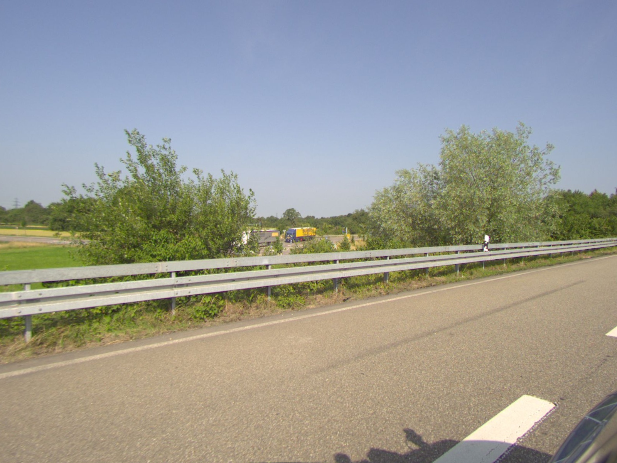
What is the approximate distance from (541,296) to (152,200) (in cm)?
990

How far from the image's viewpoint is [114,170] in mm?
9434

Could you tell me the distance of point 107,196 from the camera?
1043 centimetres

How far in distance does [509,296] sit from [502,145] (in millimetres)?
15563

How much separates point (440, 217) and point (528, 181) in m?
4.85

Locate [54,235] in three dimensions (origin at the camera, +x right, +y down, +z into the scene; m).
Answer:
(-7.48, 0.12, 10.87)

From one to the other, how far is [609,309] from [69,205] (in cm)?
1255

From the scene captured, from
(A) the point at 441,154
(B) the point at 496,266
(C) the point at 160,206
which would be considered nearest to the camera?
(C) the point at 160,206

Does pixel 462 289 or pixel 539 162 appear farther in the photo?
pixel 539 162

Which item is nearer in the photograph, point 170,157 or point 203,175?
point 170,157

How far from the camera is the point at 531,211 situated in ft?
60.7

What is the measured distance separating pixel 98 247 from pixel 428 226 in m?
17.6

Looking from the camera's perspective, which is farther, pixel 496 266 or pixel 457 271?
pixel 496 266

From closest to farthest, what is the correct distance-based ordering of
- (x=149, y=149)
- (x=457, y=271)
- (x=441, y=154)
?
(x=149, y=149) < (x=457, y=271) < (x=441, y=154)

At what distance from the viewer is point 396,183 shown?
944 inches

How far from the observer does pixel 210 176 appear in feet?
40.3

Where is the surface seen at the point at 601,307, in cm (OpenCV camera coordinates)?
(562, 140, 768)

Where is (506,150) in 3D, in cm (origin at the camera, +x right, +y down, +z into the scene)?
(1028, -406, 2044)

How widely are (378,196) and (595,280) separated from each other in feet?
48.7

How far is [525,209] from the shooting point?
1872 cm

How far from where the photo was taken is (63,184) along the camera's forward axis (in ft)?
34.5

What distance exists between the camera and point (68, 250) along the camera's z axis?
31.5 feet

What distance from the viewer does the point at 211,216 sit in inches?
401
